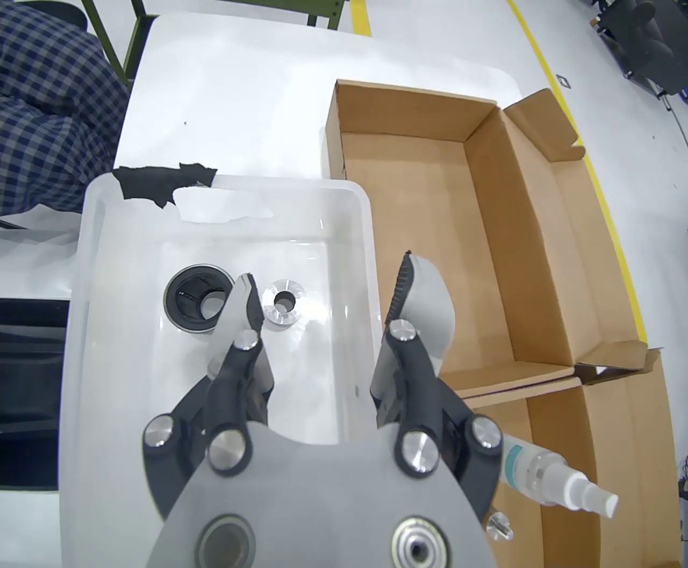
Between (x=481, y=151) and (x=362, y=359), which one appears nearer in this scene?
(x=362, y=359)

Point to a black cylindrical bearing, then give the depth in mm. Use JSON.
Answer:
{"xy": [194, 305], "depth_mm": 227}

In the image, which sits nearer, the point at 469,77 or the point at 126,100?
the point at 469,77

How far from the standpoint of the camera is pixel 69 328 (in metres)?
0.143

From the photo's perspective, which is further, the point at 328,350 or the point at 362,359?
the point at 328,350

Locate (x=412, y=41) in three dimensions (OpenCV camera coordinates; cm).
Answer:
(42.9, -129.9, 135.0)

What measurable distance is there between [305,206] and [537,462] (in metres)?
0.276

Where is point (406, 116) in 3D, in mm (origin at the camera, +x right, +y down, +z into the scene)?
(88, -197, 315)

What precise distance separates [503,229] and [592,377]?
181 millimetres

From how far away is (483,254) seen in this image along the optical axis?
326 mm

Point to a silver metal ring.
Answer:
(282, 307)

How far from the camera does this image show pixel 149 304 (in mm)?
241

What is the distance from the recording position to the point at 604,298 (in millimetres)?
367

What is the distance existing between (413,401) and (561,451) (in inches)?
12.68

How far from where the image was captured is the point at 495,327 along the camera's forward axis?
0.303m

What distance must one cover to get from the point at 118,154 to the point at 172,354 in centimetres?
22.9

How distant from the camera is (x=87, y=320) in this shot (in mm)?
153

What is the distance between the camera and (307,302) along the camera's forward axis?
27.1cm

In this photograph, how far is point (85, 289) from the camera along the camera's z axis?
152 millimetres
